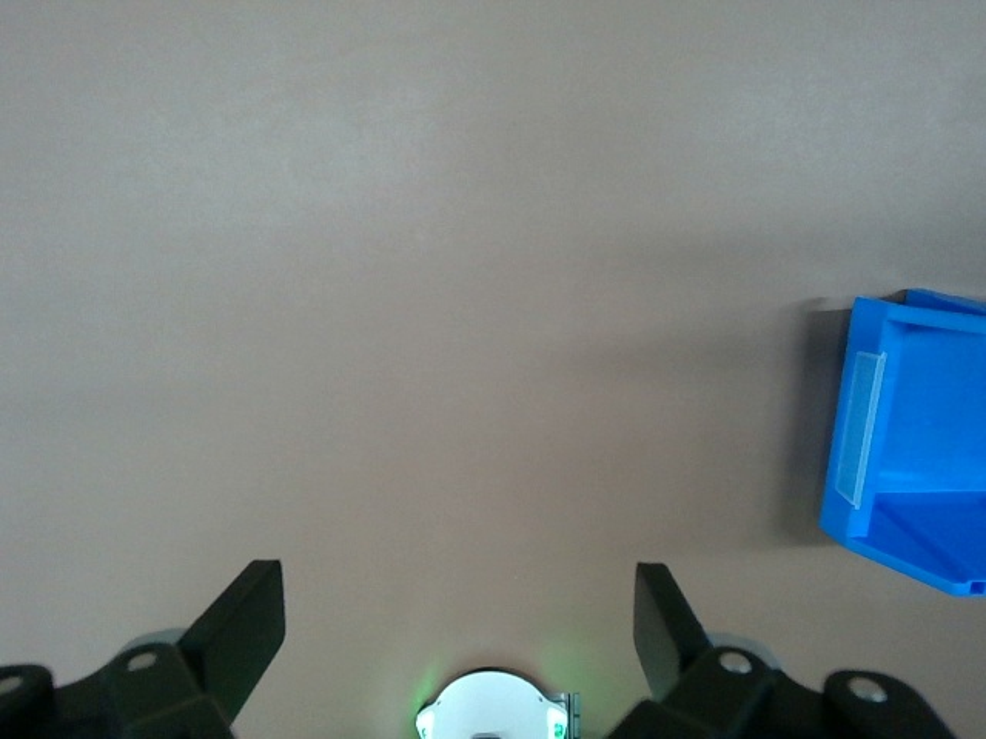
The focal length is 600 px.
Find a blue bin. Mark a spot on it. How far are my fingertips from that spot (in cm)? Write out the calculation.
Where the fingertips would meet: at (460, 601), depth ≈ 16.4 cm
Blue bin: at (905, 484), depth ≈ 63.0 cm
Ahead = object depth - fingertip depth = 63.0 - 16.4 = 46.6 cm
Right of the fingertips ≈ 44.4 cm
Down from the fingertips ≈ 5.3 cm
Total distance = √(ahead² + right² + down²) = √(46.6² + 44.4² + 5.3²) = 64.6 cm
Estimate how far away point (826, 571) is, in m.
0.665
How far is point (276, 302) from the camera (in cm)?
60.7
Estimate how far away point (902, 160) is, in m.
0.541
